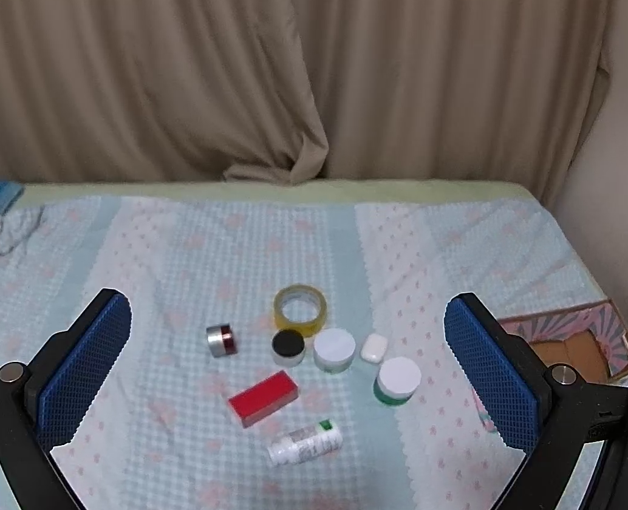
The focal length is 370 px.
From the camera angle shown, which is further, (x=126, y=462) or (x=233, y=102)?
(x=233, y=102)

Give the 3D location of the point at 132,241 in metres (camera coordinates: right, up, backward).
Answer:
(-0.414, 0.019, -0.787)

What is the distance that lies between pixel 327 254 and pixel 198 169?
51.8 cm

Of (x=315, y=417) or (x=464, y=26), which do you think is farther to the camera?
(x=464, y=26)

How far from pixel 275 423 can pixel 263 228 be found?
0.44 meters

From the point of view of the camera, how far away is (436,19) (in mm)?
750

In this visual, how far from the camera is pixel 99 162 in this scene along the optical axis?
976 millimetres

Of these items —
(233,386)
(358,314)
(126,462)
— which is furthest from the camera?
(358,314)

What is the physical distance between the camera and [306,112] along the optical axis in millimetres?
868

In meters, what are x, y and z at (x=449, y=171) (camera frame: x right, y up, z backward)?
(0.429, 0.249, -1.101)

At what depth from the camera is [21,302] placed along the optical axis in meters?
0.62

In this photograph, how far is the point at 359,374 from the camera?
1.999 feet

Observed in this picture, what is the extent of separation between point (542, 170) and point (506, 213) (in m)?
0.33

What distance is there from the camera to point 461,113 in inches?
37.83

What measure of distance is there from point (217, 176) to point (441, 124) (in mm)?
674

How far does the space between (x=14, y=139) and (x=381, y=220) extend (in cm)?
119.2

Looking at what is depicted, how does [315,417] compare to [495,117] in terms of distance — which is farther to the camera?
[495,117]

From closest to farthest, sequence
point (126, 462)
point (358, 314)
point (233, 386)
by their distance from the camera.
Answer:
point (126, 462), point (233, 386), point (358, 314)

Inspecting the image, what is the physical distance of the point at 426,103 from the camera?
3.001ft

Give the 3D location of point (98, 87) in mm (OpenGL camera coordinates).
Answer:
(-596, 441, -829)

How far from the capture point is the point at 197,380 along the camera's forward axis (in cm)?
57.8

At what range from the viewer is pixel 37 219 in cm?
79.5

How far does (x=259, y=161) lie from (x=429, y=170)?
0.50m
